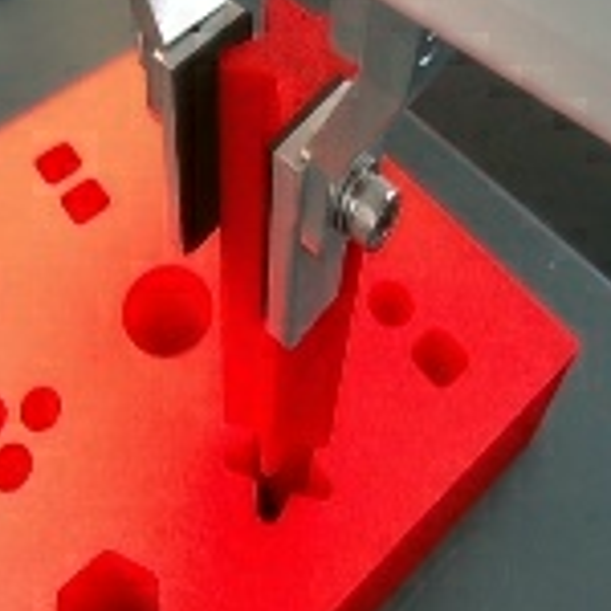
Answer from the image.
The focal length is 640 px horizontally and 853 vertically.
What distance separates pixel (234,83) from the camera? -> 0.134 metres
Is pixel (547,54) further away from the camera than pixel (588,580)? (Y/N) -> N
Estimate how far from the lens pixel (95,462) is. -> 0.211 metres
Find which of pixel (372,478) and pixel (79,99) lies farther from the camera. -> Pixel (79,99)
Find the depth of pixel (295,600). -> 0.195 metres
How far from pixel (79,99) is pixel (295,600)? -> 0.213 metres
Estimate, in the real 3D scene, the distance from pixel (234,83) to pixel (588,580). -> 0.215 metres
